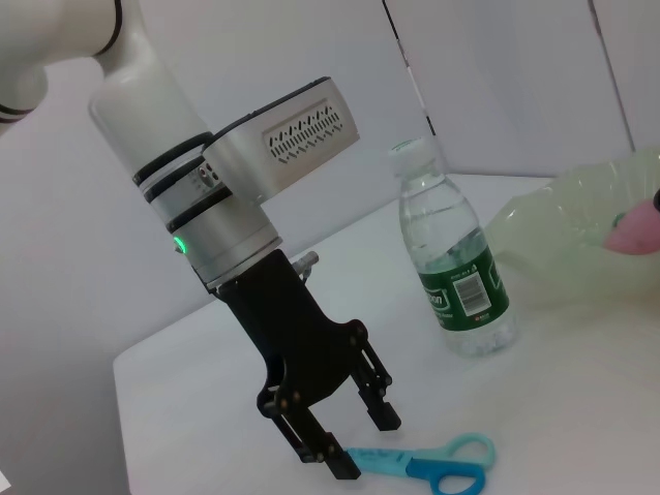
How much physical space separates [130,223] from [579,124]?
23.75 inches

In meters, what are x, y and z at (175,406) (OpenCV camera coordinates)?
(-0.161, 0.167, 0.660)

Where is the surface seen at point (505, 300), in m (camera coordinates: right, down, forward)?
(0.138, 0.042, 0.493)

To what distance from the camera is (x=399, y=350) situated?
22.37 inches

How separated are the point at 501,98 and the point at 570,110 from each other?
0.412 ft

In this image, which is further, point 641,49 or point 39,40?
point 641,49

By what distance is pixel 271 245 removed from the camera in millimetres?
396

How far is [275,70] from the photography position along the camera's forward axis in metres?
0.928

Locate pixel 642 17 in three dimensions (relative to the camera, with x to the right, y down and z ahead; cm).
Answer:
(28.5, -21.0, 57.2)

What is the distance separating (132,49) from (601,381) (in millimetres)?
365

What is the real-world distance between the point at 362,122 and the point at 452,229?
560 millimetres

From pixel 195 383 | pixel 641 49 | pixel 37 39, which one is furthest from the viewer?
pixel 195 383

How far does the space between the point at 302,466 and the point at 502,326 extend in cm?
18.8

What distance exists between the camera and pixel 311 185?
38.78 inches

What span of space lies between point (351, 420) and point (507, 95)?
1.660ft

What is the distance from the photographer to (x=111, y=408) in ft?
2.996

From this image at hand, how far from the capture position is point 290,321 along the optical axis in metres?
0.394

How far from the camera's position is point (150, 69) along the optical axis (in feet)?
1.255

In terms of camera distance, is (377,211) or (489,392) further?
(377,211)

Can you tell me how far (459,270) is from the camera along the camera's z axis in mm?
472

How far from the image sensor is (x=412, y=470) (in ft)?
1.332

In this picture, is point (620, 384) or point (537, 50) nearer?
point (620, 384)

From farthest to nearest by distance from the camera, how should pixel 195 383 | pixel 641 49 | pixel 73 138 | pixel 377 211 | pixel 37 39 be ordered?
pixel 377 211 → pixel 73 138 → pixel 195 383 → pixel 641 49 → pixel 37 39
